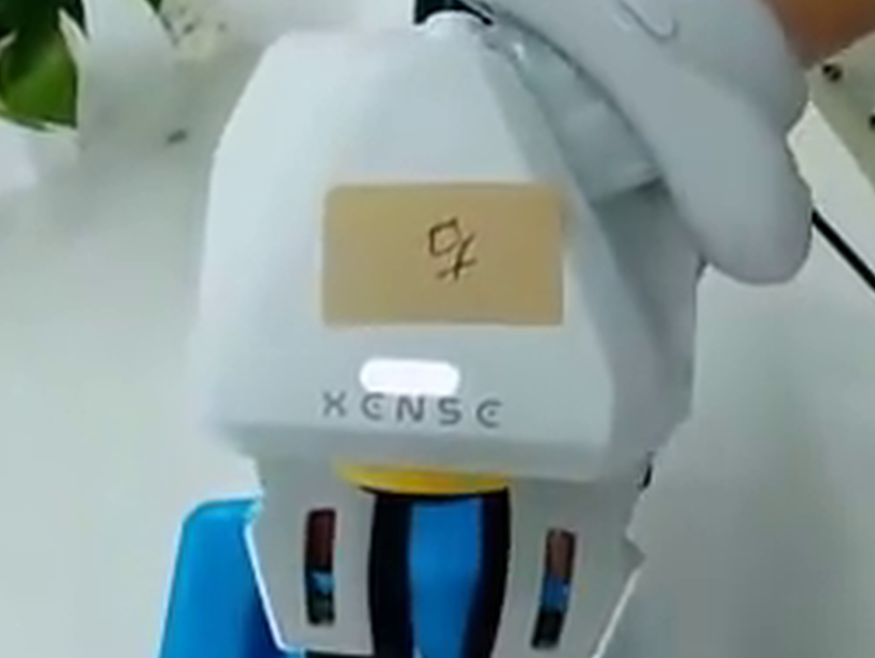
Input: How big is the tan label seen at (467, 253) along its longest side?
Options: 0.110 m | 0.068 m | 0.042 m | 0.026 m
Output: 0.026 m
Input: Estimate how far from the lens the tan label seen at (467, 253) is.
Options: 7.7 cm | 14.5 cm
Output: 7.7 cm
